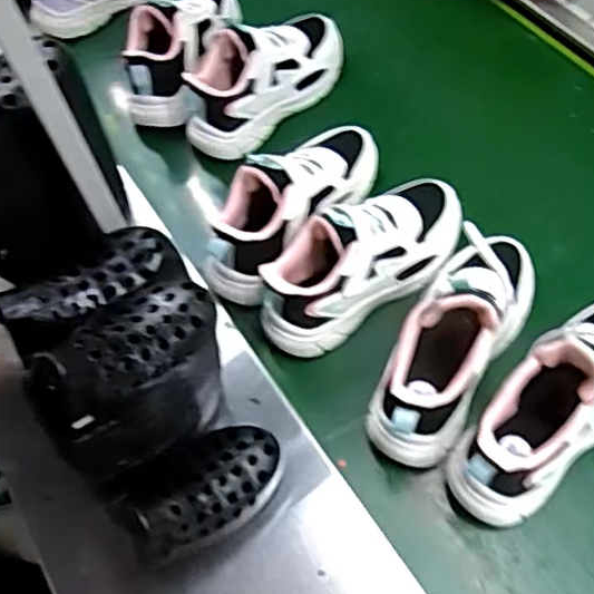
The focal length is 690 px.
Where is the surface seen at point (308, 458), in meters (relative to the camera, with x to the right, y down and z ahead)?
(0.011, 0.138, 0.603)

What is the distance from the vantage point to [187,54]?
33.34 inches

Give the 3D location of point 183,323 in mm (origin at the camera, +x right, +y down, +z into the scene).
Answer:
(-82, 19, 513)

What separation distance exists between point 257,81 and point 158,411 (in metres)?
0.42

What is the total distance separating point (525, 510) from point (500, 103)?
480 millimetres

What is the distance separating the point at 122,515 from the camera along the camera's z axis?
1.767 feet

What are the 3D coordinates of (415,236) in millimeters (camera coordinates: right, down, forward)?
(117, -60, 672)

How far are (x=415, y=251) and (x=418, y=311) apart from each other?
0.12 meters

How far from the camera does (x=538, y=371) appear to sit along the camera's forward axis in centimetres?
55.0

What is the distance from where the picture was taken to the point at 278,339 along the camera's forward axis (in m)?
0.67

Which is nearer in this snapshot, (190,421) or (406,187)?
(190,421)

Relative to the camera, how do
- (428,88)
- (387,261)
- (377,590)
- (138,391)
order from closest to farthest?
(138,391), (377,590), (387,261), (428,88)

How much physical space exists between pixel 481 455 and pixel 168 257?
301mm

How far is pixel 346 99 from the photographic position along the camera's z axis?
0.84 meters

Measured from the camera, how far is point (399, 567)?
0.56 meters

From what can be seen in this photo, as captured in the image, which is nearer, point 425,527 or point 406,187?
point 425,527

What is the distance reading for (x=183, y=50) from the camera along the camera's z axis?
32.27 inches

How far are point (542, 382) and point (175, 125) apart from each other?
0.53m

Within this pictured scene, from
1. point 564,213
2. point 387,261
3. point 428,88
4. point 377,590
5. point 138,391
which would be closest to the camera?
point 138,391

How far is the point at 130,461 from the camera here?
1.831ft

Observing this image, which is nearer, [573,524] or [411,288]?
[573,524]

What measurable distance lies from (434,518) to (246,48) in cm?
52.8

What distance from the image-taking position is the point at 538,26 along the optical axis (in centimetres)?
85.4
